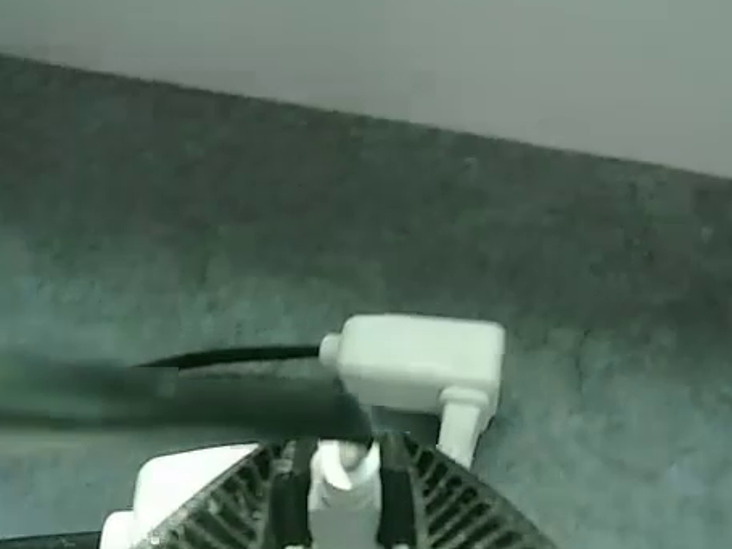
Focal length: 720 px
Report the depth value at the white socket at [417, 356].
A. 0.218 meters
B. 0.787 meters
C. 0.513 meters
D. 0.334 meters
A

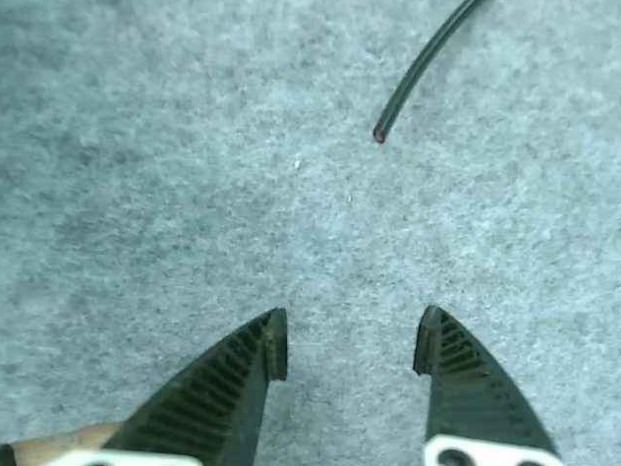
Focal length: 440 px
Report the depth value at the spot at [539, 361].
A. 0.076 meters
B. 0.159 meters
B

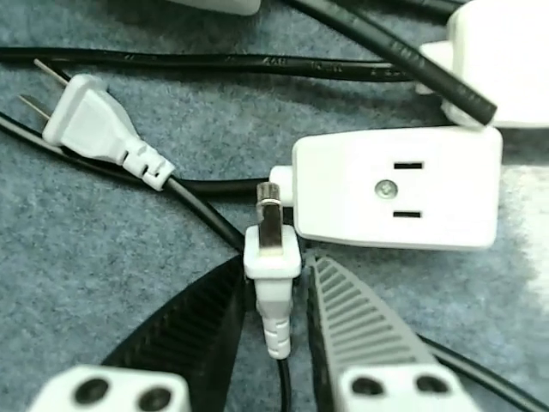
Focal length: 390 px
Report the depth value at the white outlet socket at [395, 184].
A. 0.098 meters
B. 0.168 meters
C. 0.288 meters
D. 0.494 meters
A

